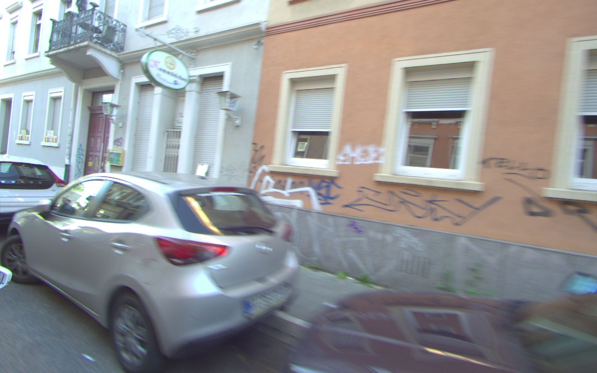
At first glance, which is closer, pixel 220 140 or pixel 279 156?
pixel 279 156

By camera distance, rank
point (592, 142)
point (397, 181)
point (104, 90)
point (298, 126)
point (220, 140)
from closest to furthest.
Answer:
point (397, 181) → point (298, 126) → point (220, 140) → point (592, 142) → point (104, 90)

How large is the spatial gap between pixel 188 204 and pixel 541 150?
442 centimetres

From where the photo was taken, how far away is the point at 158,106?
831 cm

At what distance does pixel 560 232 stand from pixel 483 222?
2.76ft

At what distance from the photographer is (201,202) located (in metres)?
2.64

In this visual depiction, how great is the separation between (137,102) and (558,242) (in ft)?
33.3

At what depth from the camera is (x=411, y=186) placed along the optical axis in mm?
4855

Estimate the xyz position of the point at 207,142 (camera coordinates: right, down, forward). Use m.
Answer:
(-2.27, -1.24, 7.53)

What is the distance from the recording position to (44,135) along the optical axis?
11.9 m

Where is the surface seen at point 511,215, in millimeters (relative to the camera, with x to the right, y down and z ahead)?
(2898, 271, 4190)

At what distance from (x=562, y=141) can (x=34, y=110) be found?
55.2ft

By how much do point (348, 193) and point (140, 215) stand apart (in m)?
3.34

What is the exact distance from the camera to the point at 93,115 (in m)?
10.8

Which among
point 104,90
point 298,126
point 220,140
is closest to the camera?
point 298,126

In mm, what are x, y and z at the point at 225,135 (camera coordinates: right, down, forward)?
(-1682, -1300, 6956)

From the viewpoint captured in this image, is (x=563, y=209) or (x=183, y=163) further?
(x=183, y=163)

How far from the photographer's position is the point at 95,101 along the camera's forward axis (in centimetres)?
1096

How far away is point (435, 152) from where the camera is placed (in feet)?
29.7

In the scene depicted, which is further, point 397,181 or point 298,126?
point 298,126

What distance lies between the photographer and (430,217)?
4694mm

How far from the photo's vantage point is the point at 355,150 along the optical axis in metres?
5.33

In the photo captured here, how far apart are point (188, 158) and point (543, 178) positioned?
706 centimetres
